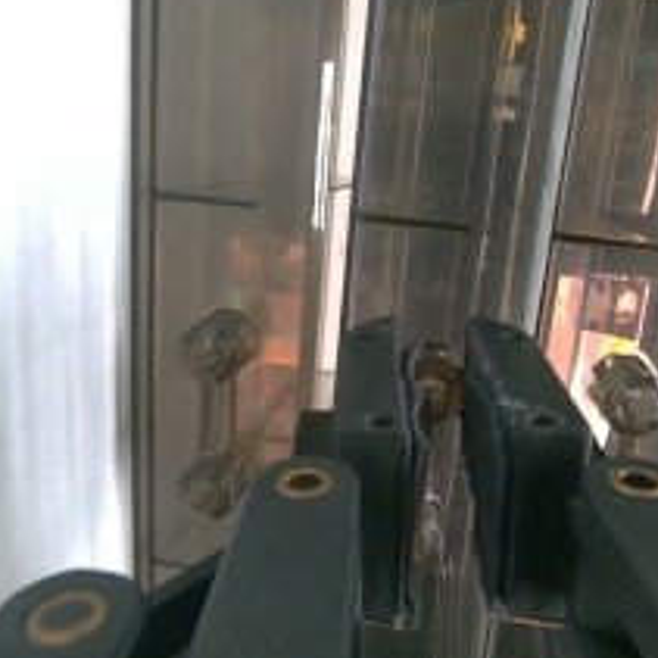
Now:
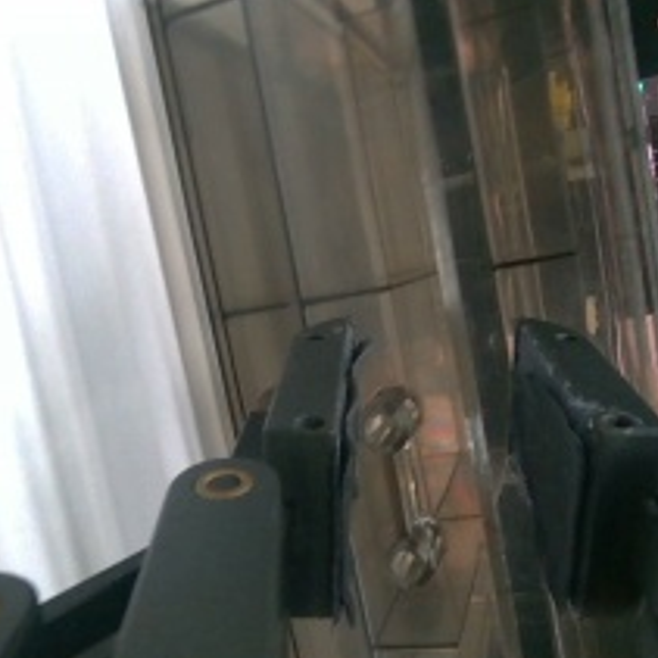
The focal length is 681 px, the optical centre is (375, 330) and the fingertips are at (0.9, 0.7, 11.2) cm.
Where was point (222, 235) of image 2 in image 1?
[170, 110]
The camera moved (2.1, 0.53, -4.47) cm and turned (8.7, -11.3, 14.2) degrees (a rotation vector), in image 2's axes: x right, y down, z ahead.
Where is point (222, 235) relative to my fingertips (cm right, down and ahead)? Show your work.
In image 1: (170, 110)
Lens distortion: small
Corrected for the turn = (170, 110) rotated by (-8.7, 11.3, -14.2) degrees = (282, 262)
Parallax in x = 282 - 222 = 60 px
Pixels from centre = 282 - 375 = -93 px
Depth = (focal length * move right - pixels from centre * move ahead) / parallax = (681 * 2.1 - (-93) * (-4.47)) / 60 = (1430.1 - 415.71) / 60 = 1014.39 / 60 = 16.9 cm
Right of the camera = (x - centre x) * depth / focal length = (222 - 375) * 16.9 / 681 = -3.8 cm
Down from the camera = (y - centre y) * depth / focal length = (235 - 330) * 16.9 / 681 = -2.4 cm
Offset = (right, down, depth) - fingertips = (-3.8, -2.4, 16.9) - (0.9, 0.7, 11.2) = (-4.7, -3.1, 5.7) cm
Between the fingers? no
